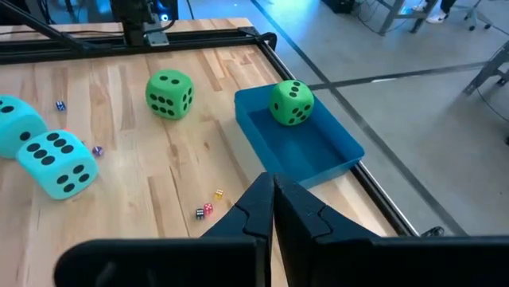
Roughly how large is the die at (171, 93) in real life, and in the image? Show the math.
Physical size ≈ 10.0 cm
Endpoints: (145, 90), (193, 97)
Size in the image = √((193 - 145)² + (97 - 90)²) = 49 px
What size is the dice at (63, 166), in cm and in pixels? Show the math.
Physical size ≈ 10.7 cm
Endpoints: (36, 137), (84, 188)
Size in the image = √((84 - 36)² + (188 - 137)²) = 70 px
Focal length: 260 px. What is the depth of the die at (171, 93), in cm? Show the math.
Distance = focal length · physical size / size in the image = 260 · 10.0 / 49 = 53.1 cm
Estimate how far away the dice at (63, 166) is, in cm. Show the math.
Distance = focal length · physical size / size in the image = 260 · 10.7 / 70 = 39.7 cm
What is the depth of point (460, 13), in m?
3.866
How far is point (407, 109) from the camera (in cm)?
222.4
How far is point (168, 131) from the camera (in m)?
0.558
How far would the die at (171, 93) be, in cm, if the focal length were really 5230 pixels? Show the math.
Distance = focal length · physical size / size in the image = 5230 · 10.0 / 49 = 1067.3 cm
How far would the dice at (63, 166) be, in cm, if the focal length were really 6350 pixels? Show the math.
Distance = focal length · physical size / size in the image = 6350 · 10.7 / 70 = 970.6 cm
